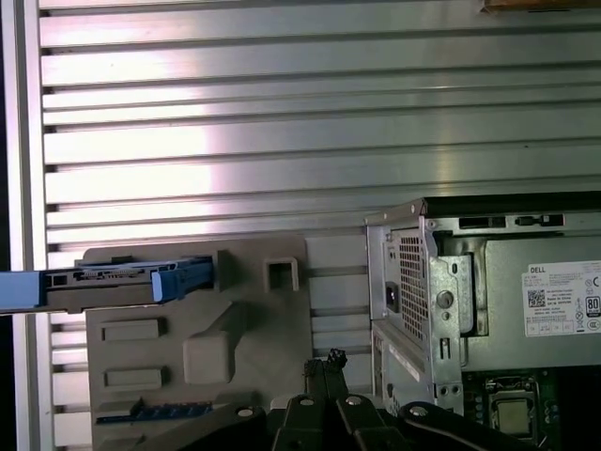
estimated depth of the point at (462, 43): 37.7 centimetres
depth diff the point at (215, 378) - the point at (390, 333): -8.8 centimetres
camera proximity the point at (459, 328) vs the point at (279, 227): The point at (459, 328)
